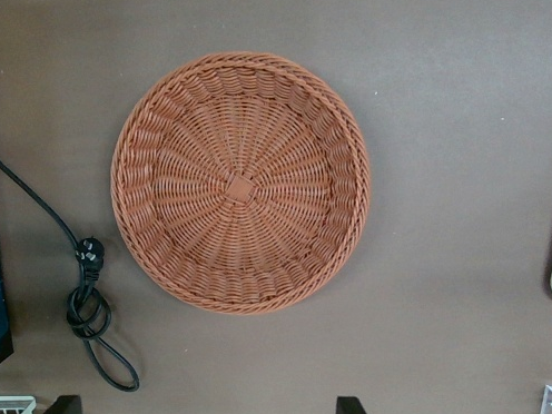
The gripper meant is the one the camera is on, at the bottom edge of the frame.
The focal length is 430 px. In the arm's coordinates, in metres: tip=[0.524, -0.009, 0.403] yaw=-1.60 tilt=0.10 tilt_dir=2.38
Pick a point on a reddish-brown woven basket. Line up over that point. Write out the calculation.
Reddish-brown woven basket: pixel (239, 186)
Where the gripper would land: (254, 232)
Offset right in the image ~ -0.017 m
Offset up in the image ~ 0.058 m
Image right, in the arm's axes = (cos(yaw), sin(yaw)) = (cos(-1.60), sin(-1.60)) = (-0.029, -1.000)
Image up, in the arm's axes = (-sin(yaw), cos(yaw)) = (1.000, -0.029)
Move = offset right * image right + offset up * image up = -0.017 * (-0.029, -1.000) + 0.058 * (1.000, -0.029) = (0.058, 0.015) m
Target = tip + move = (0.524, -0.009) + (0.058, 0.015) = (0.582, 0.006) m
Distance to move = sqrt(0.058**2 + 0.015**2) = 0.060 m
Lined up to begin with (within 0.02 m)? 0.060 >= 0.02, so no
